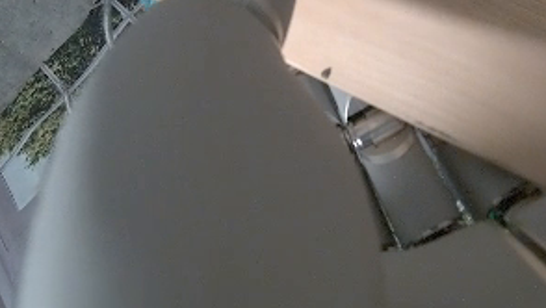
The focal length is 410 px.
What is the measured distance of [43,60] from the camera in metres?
0.96

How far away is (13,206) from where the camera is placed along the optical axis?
0.83 meters

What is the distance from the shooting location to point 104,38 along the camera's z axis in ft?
2.97

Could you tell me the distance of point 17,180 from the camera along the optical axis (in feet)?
2.81

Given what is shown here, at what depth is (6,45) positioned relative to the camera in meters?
0.95

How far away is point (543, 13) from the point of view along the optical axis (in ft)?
1.43

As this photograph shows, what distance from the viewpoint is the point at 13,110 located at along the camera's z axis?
94.0 cm

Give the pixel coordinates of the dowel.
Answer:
(437, 39)

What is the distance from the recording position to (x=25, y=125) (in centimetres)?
90.6
